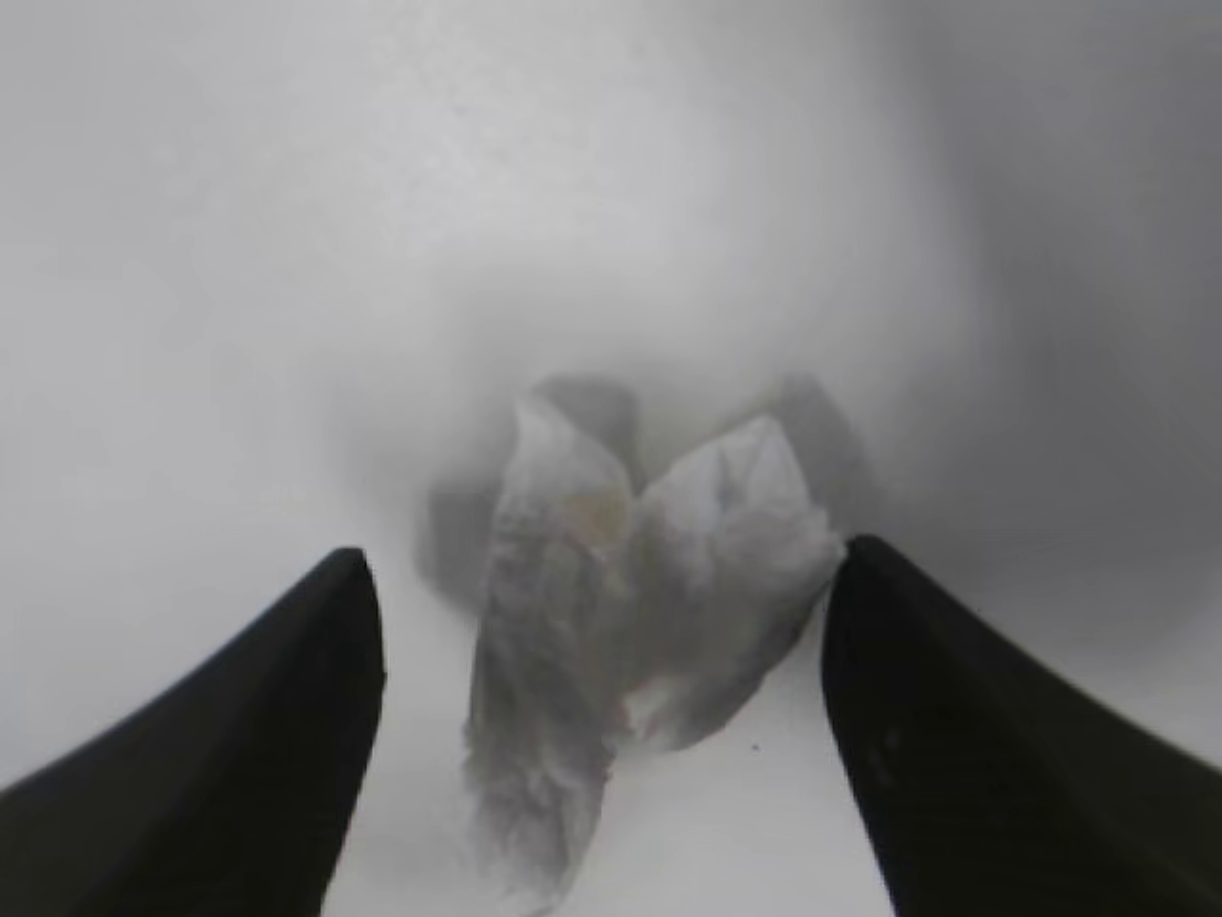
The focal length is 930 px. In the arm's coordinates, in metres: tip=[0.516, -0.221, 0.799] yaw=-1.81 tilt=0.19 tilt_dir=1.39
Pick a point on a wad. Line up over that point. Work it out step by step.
Wad: pixel (629, 612)
Going straight down, the gripper lands at: (606, 620)
Offset right in the picture ≈ 0.003 m
Offset up in the picture ≈ 0.001 m
Picture right, in the arm's axes = (cos(yaw), sin(yaw)) = (cos(-1.81), sin(-1.81)) = (-0.237, -0.972)
Picture up, in the arm's axes = (-sin(yaw), cos(yaw)) = (0.972, -0.237)
Move = offset right × picture right + offset up × picture up = 0.003 × (-0.237, -0.972) + 0.001 × (0.972, -0.237) = (0.000, -0.003) m
Target = tip + move = (0.516, -0.221) + (0.000, -0.003) = (0.516, -0.224) m
Distance to move = √(0.000² + (-0.003)²) = 0.003 m
Lined up before the move (within 0.02 m)? 0.003 < 0.02, so yes
